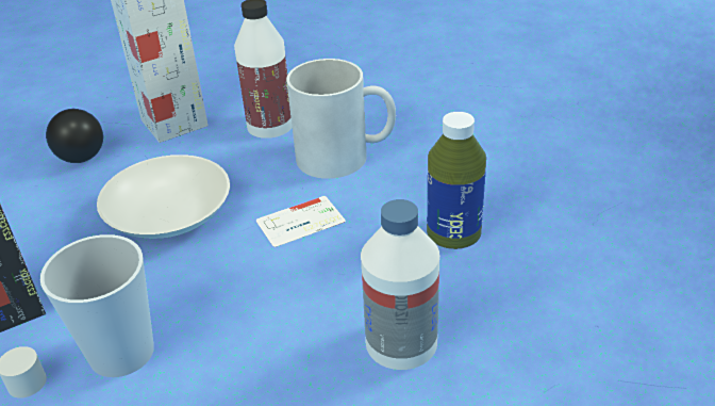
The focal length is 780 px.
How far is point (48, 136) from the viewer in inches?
37.02

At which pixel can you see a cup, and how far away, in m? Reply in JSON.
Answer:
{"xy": [110, 317], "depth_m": 0.646}

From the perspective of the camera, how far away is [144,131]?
1028 millimetres

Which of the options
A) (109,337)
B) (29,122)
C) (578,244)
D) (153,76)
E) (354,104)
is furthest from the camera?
(29,122)

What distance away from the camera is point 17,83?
114.8 centimetres

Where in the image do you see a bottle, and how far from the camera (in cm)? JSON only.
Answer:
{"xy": [262, 72], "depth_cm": 94.5}

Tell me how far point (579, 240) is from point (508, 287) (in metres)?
0.11

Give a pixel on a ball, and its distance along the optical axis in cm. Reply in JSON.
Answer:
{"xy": [75, 135], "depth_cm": 93.3}

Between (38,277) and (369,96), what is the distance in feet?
1.60

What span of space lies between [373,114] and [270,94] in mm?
147

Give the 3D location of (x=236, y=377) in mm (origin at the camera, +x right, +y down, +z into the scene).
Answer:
(-107, 155, 694)

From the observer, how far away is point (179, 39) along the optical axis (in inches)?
37.26

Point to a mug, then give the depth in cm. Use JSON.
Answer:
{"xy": [332, 117], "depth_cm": 87.6}

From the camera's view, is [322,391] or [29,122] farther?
[29,122]

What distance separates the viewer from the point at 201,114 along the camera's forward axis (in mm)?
1016

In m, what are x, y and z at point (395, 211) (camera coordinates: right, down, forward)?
(0.030, 0.007, 0.624)

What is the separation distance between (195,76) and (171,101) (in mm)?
43

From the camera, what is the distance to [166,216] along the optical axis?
0.88 meters

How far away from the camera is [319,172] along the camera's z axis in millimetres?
923

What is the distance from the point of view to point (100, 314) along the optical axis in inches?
25.20
